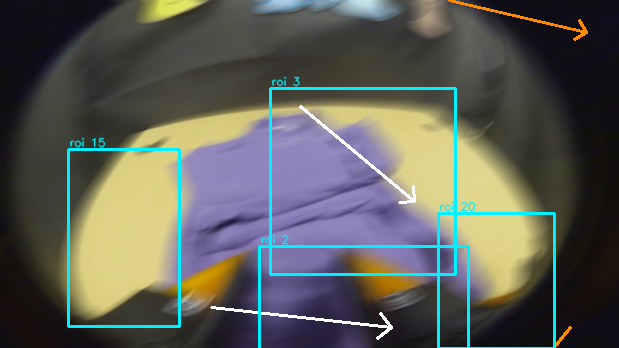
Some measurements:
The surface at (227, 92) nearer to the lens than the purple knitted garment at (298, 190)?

no

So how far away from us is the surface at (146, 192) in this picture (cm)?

25.6 centimeters

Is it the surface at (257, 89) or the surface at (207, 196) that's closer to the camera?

the surface at (207, 196)

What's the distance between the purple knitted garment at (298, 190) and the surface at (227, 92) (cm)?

46.0 centimeters

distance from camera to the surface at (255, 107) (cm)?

53.5 centimeters

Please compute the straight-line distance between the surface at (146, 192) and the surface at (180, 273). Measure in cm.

22.2 centimeters

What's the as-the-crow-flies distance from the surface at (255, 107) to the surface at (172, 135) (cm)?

27.6 centimeters

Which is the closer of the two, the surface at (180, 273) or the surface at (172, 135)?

the surface at (180, 273)

